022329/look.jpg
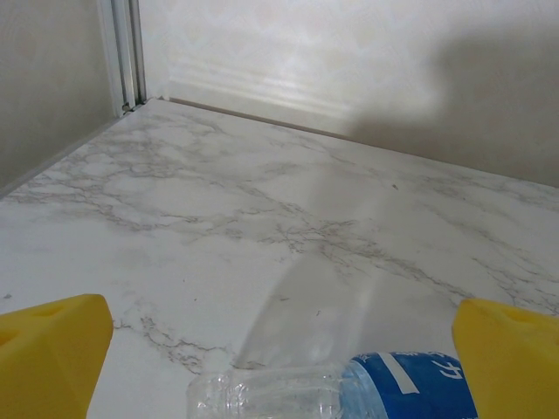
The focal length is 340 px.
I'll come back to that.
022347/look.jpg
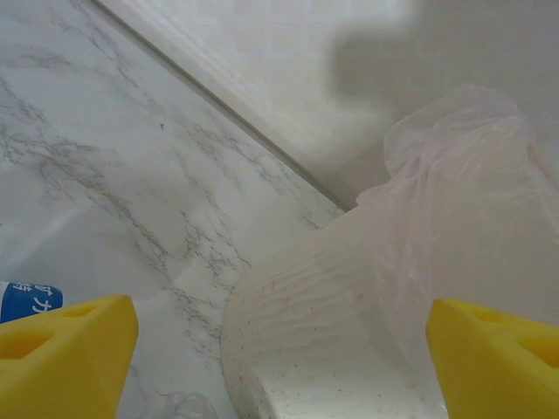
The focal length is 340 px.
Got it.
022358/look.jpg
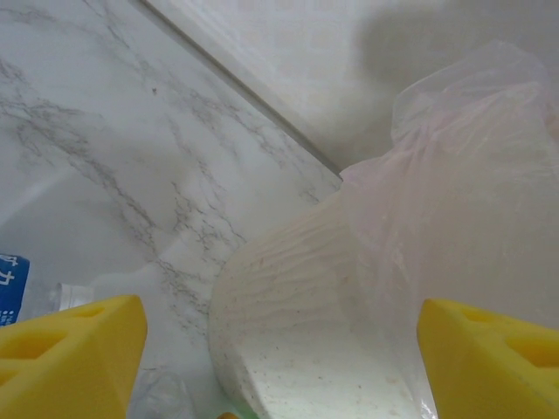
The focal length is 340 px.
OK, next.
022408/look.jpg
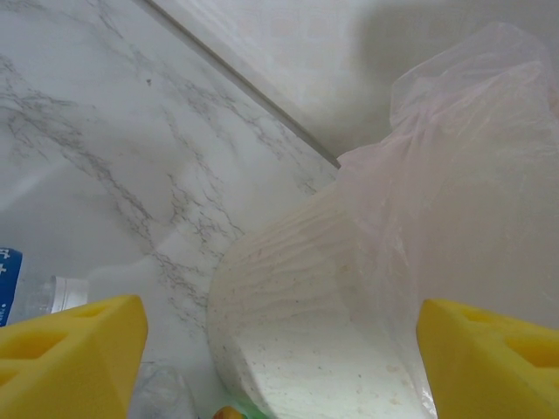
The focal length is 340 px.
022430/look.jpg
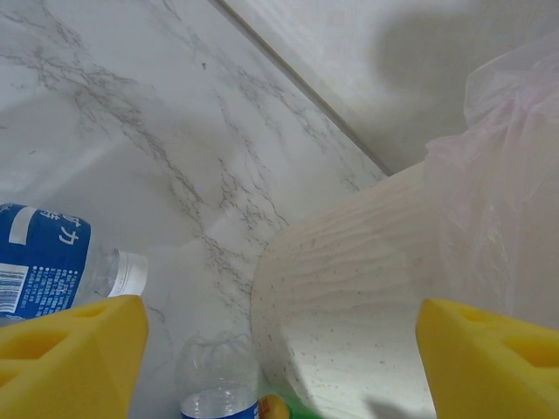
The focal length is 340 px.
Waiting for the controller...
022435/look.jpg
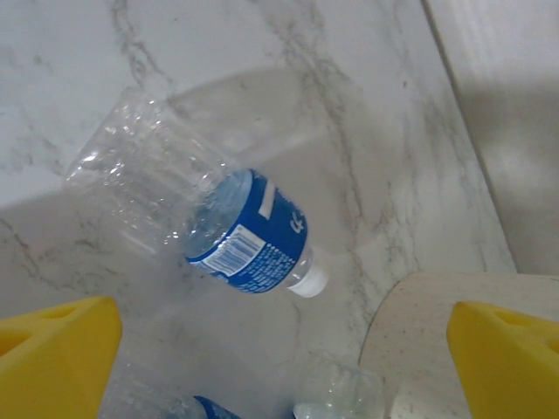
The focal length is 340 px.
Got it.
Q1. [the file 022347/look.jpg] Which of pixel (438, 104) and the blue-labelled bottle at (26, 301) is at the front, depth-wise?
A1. Between pixel (438, 104) and the blue-labelled bottle at (26, 301), the one more in the foreground is the blue-labelled bottle at (26, 301).

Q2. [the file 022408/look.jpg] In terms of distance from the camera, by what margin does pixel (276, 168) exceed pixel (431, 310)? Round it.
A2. Depth-wise, pixel (276, 168) exceeds pixel (431, 310) by 39cm.

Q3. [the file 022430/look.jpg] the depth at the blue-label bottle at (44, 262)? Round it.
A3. Relative to the camera, the blue-label bottle at (44, 262) sits at a depth of 18cm.

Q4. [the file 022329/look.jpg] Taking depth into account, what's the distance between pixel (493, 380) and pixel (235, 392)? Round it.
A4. Taking depth into account, pixel (493, 380) and pixel (235, 392) are 14cm apart.

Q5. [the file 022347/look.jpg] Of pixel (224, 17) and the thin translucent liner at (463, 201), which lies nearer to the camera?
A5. Between pixel (224, 17) and the thin translucent liner at (463, 201), the one that comes first in depth is the thin translucent liner at (463, 201).

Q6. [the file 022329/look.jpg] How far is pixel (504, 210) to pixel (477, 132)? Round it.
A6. The distance of pixel (504, 210) from pixel (477, 132) is about 13cm.

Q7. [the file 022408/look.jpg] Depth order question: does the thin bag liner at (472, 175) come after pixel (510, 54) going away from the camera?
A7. no

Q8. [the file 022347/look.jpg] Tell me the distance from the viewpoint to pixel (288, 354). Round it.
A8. The depth of pixel (288, 354) is 27cm.

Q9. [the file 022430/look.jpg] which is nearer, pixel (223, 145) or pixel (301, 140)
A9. Comparing pixel (223, 145) and pixel (301, 140), the smaller distance from the camera belongs to pixel (223, 145).

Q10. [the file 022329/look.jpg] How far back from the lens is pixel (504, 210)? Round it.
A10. The distance from the camera to pixel (504, 210) comes out to 37cm.

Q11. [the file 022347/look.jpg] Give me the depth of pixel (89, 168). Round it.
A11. In camera coordinates, pixel (89, 168) has a depth of 33cm.

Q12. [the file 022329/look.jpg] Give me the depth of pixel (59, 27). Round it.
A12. The scene depth at pixel (59, 27) is 38cm.

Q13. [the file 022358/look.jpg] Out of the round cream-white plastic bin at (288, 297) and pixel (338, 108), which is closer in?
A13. Comparing the round cream-white plastic bin at (288, 297) with pixel (338, 108), the nearer to the camera is the round cream-white plastic bin at (288, 297).

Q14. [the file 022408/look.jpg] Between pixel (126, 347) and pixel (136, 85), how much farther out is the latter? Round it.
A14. Along the optical axis, pixel (136, 85) is offset behind pixel (126, 347) by 28cm.

